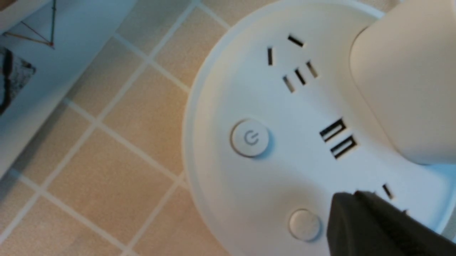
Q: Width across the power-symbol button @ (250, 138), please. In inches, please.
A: around 0.6 inches
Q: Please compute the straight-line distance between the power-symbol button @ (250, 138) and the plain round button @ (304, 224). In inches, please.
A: around 1.6 inches
